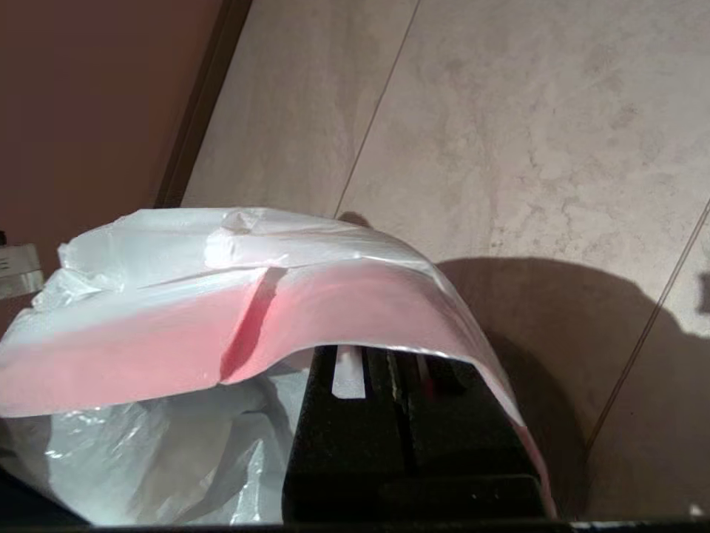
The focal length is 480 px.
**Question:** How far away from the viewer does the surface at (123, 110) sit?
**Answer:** About 64.2 cm from the camera.

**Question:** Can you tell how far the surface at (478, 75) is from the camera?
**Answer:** 41.6 cm or so.

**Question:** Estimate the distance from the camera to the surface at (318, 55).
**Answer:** 54.7 cm.

